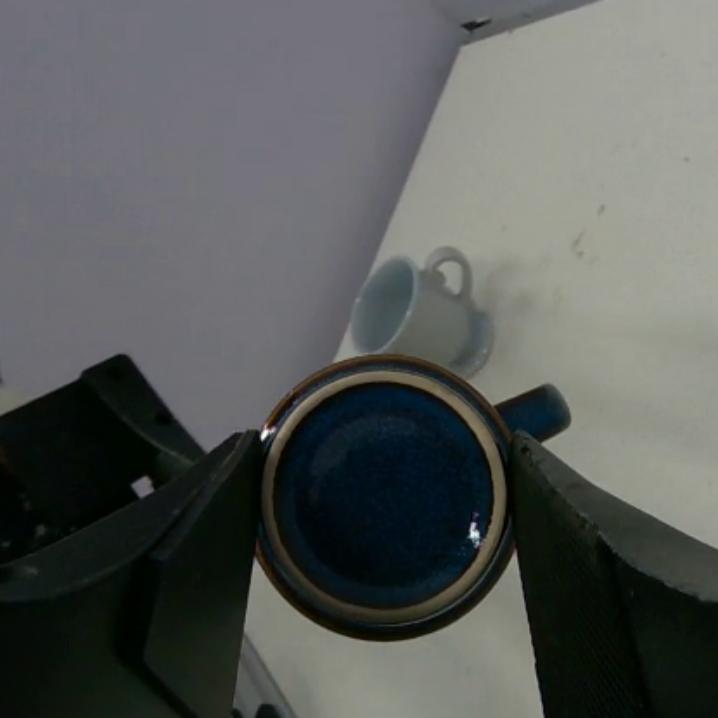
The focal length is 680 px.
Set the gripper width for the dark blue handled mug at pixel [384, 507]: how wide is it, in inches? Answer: Probably around 2.0 in.
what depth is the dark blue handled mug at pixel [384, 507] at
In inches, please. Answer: Around 5.4 in.
